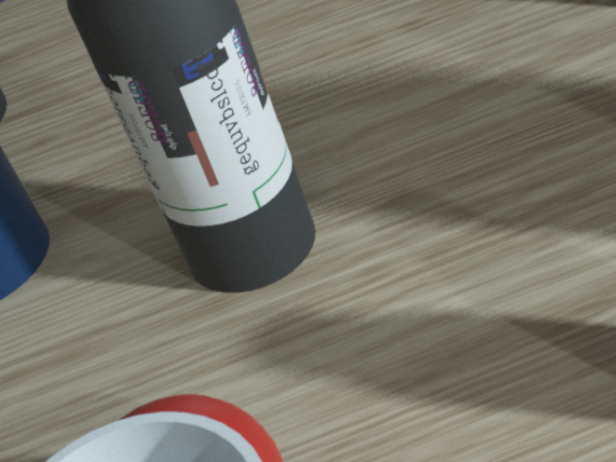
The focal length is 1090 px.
If you measured straight from the spot at pixel (21, 436) to the spot at pixel (333, 172) with a ruler, what would you get? 18.5 centimetres
Find the real distance, not the image one, between the spot at pixel (314, 145) and the spot at pixel (151, 205). 8.6 centimetres
For this photo, is the spot at pixel (55, 445) or the spot at pixel (314, 145) closer to the camera? the spot at pixel (55, 445)
